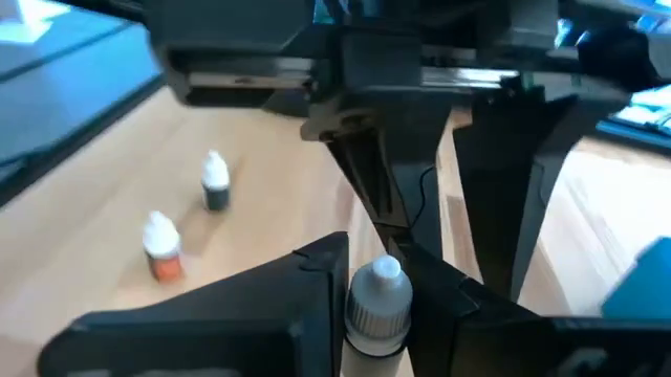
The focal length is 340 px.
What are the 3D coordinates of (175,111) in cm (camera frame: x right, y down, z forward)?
(-17.4, -8.2, 35.4)

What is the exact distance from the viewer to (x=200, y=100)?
0.094 meters

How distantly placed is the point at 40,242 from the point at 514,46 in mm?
274

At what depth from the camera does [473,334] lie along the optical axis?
0.053 metres

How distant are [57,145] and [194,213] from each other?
13.2 centimetres

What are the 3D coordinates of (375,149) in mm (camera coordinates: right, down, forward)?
(12, -15, 122)

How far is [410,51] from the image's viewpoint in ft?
0.348

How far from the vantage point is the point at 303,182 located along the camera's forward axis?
0.316 m

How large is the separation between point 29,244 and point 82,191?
0.170 ft

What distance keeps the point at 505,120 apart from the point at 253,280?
12.7 centimetres

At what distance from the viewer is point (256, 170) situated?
31.3cm

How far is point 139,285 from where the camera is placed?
0.204 m

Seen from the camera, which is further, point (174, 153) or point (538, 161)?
point (174, 153)

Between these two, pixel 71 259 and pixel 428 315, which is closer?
pixel 428 315

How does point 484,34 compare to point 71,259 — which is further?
point 71,259

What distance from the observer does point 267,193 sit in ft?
0.963

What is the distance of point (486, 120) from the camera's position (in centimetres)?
15.2

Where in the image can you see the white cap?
(377,315)
